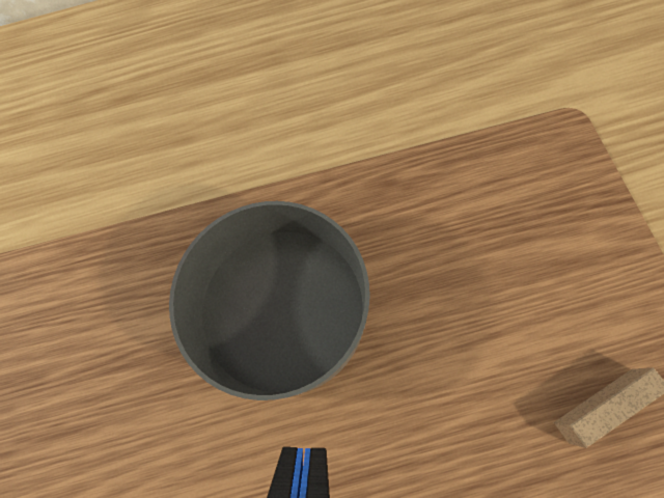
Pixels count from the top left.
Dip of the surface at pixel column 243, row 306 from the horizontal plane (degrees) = 0
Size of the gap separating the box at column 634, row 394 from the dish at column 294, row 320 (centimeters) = 13.4
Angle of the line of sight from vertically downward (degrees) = 19
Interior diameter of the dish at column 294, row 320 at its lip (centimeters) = 11.7
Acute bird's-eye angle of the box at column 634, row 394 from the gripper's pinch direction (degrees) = 32
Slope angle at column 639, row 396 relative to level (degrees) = 0
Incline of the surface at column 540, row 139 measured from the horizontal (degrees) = 0
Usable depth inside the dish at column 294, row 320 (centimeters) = 4.8
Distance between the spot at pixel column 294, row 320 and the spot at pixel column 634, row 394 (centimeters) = 21.7
